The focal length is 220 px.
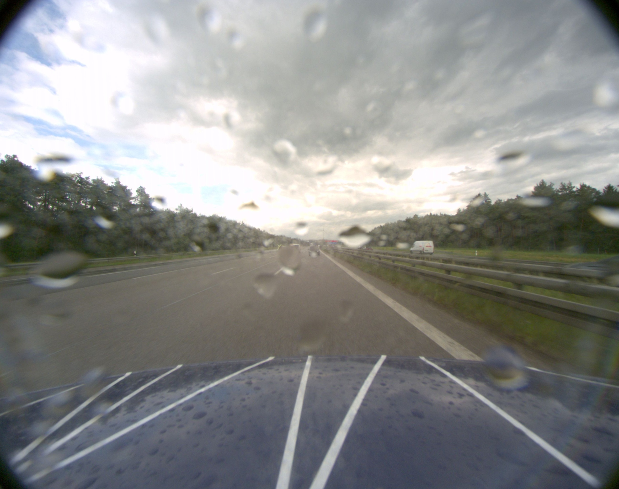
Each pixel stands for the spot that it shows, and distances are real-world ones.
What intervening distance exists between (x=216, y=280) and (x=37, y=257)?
107ft

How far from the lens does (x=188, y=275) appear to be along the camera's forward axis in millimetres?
13189

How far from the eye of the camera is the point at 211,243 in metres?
71.2

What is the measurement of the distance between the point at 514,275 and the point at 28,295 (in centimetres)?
1752

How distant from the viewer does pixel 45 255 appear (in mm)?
29000

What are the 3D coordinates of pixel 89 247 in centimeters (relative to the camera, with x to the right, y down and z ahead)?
(-3415, 7, 3359)

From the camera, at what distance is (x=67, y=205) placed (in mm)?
27947

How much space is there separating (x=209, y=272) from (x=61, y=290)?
21.3 feet

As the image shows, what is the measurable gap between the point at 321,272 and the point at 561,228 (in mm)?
61065

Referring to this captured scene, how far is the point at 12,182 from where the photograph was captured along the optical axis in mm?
22892

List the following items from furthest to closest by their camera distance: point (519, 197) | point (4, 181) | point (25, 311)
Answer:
point (519, 197)
point (4, 181)
point (25, 311)

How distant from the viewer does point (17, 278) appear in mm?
13823

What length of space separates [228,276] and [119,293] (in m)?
4.70

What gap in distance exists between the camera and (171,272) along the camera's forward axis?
49.7 ft

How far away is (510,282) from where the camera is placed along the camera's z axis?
6.58 meters

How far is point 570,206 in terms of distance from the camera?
3983 centimetres

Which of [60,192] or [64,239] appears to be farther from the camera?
[64,239]

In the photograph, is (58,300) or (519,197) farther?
(519,197)

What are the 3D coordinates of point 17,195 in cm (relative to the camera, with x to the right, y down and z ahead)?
(-3128, -546, 2314)

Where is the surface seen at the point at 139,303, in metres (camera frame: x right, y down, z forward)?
(-5.32, 1.76, 6.77)

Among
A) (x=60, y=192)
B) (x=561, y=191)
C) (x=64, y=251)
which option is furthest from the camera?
(x=561, y=191)

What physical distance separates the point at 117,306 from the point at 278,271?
28.1ft

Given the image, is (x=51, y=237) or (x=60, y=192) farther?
(x=51, y=237)
